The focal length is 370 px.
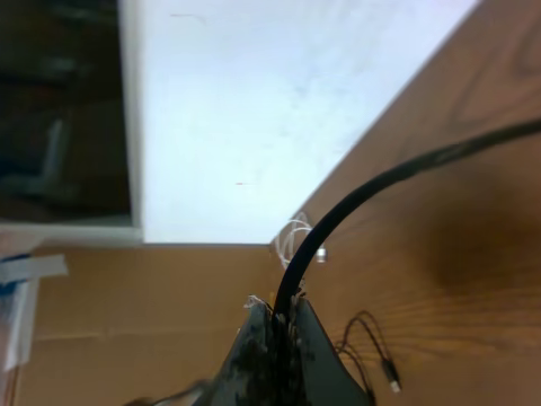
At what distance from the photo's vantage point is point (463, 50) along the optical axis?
0.41 meters

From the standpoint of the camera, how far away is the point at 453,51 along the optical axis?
0.43 metres

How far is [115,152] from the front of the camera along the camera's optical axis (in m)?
0.87

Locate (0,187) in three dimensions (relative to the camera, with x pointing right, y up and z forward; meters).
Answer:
(-0.685, 0.039, 0.929)

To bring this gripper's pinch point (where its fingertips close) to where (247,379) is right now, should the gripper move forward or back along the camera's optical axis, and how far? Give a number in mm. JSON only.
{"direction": "back", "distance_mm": 35}

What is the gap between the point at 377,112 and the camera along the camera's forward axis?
22.05 inches

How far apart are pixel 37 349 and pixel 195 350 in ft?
1.13

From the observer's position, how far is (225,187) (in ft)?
2.44

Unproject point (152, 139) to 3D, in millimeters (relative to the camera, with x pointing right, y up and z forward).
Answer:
(-185, 100, 578)

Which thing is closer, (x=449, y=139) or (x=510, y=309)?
(x=510, y=309)

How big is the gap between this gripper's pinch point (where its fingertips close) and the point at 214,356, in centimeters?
89.6

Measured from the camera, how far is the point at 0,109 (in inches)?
30.54

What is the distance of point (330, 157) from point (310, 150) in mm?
48

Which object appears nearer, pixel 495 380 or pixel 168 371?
pixel 495 380

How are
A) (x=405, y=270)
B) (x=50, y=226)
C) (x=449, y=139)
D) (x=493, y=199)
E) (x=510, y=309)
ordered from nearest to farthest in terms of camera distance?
(x=510, y=309) → (x=493, y=199) → (x=449, y=139) → (x=405, y=270) → (x=50, y=226)

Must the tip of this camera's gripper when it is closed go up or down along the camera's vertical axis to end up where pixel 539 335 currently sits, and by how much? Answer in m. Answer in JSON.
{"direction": "down", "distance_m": 0.084}

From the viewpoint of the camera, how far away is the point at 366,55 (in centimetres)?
45.5

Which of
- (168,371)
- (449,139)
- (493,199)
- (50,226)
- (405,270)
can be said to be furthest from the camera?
(50,226)

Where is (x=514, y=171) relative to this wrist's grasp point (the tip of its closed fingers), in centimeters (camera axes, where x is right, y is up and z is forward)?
(23.5, 6.4, 25.3)

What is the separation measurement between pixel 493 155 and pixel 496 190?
37 millimetres

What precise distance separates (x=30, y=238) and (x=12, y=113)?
308 mm

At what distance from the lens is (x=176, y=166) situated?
25.85 inches

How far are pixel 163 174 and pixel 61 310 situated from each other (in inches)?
17.96

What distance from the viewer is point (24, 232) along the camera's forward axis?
0.90 meters

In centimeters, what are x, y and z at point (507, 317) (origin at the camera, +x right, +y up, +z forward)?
(23.0, -11.1, 34.8)

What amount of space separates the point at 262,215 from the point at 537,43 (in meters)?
0.65
